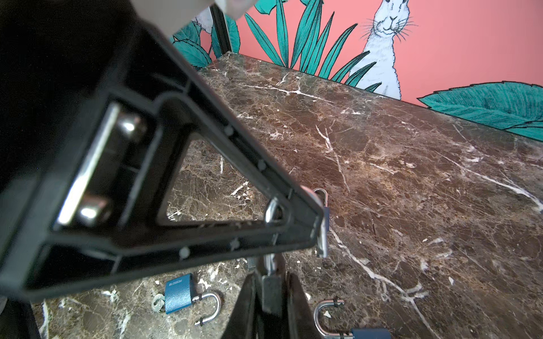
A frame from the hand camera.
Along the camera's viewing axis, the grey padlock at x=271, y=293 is 7.3 centimetres out.
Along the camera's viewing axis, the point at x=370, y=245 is 27.5 centimetres out.
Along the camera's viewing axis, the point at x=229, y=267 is 27.8 centimetres out.
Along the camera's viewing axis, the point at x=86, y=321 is 25.9 centimetres out.
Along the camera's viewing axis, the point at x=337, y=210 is 31.0 centimetres out.
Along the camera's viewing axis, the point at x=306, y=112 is 45.5 centimetres out.
